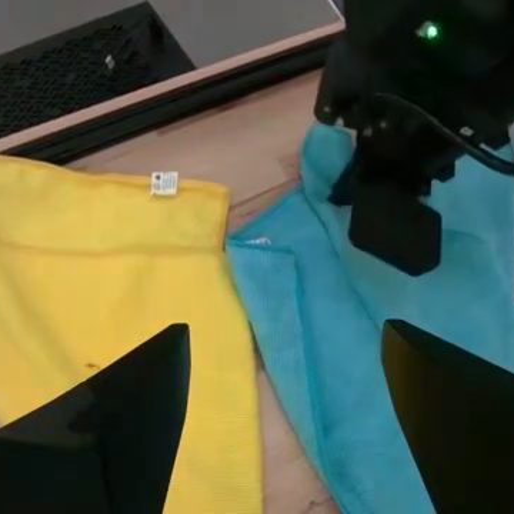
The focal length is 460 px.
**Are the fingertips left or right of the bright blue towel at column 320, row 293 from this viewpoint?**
left

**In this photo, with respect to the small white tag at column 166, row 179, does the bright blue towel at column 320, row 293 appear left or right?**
right

